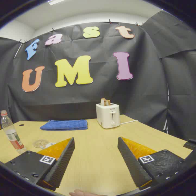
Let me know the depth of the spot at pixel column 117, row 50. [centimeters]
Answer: That's 81.7 centimeters.
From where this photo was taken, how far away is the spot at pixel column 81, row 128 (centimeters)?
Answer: That's 59.1 centimeters.
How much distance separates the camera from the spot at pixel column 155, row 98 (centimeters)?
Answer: That's 78.4 centimeters.
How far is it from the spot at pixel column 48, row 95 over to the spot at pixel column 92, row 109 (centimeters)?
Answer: 47.0 centimeters or so.
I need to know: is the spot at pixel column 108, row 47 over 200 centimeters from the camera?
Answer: No.
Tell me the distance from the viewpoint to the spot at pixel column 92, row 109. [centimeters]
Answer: That's 83.0 centimeters.
